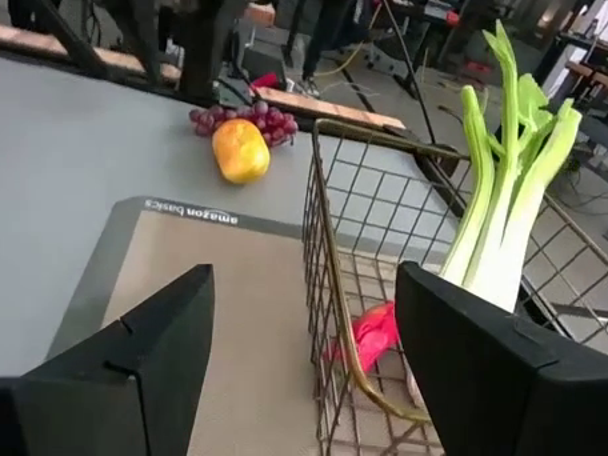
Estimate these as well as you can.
Answer farther or closer: relative to the camera, which way must the pepper located at x=372, y=335 move to reach the yellow fruit located at x=239, y=151? Answer: farther
Based on the image, should the gripper go right or left to steer clear of the leek located at x=510, y=176? Answer: left
Horizontally, is the pepper located at x=372, y=335 to the left or right of the gripper in the frame? Answer: right
Someone wants to drag the yellow fruit located at x=239, y=151 to the pepper located at x=372, y=335. Do they drag it right or left in the picture? Answer: right
